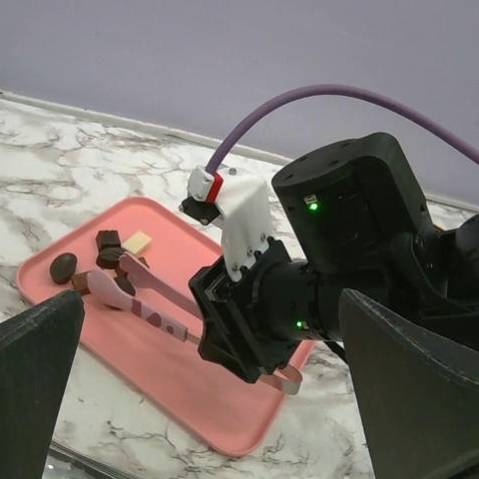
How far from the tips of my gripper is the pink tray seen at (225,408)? 31.6 centimeters
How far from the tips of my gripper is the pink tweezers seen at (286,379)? 26.8 centimeters
